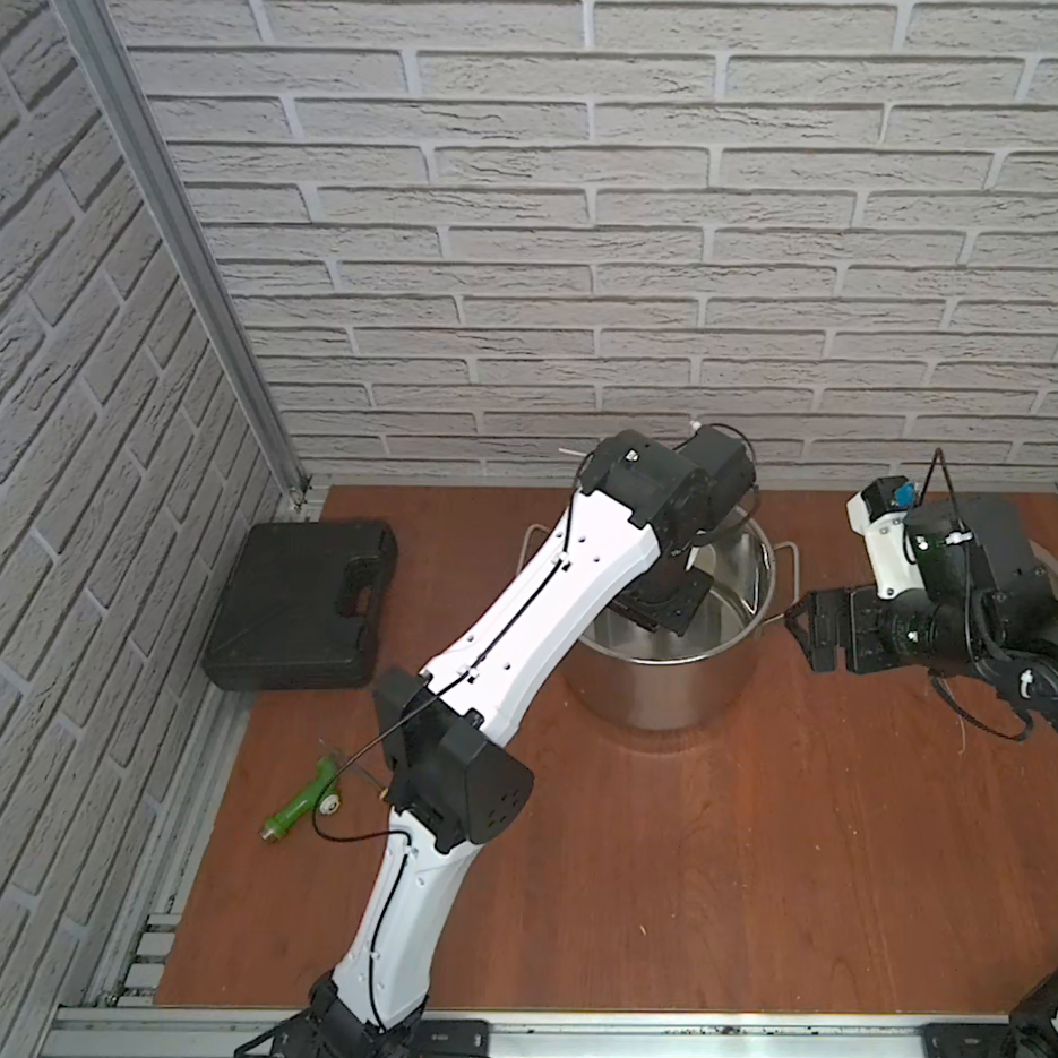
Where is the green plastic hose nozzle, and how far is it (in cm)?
(308, 798), 89.6 cm
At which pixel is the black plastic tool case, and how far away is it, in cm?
(303, 601), 102.0 cm
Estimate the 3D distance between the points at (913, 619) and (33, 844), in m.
0.790
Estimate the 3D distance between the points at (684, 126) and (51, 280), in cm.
63.3
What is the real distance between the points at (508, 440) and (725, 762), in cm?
56.6
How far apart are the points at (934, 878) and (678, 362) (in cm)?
70.3
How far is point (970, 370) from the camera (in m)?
1.119
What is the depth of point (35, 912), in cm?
74.7
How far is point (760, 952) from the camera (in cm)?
82.3
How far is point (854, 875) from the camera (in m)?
0.869
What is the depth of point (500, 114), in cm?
86.2
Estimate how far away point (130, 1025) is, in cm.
79.0
